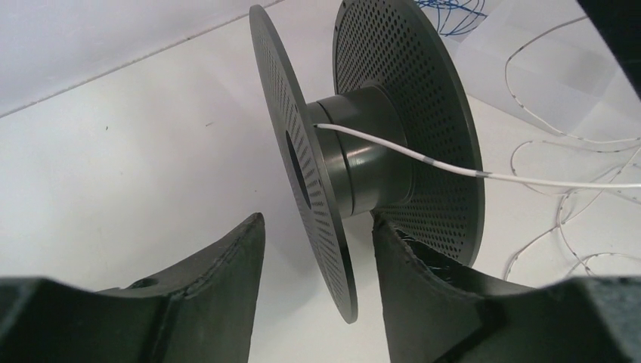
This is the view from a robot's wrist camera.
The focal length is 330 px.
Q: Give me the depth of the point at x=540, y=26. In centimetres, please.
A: About 44.3 cm from the camera.
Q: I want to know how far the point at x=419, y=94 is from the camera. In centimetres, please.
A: I'd estimate 15.1 cm.
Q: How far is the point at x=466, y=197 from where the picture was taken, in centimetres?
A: The point at x=466, y=197 sits about 14.2 cm away.
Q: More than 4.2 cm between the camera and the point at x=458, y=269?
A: yes
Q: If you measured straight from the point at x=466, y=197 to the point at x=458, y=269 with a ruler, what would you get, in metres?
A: roughly 0.066 m
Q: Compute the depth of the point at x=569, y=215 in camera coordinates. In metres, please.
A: 0.299 m.
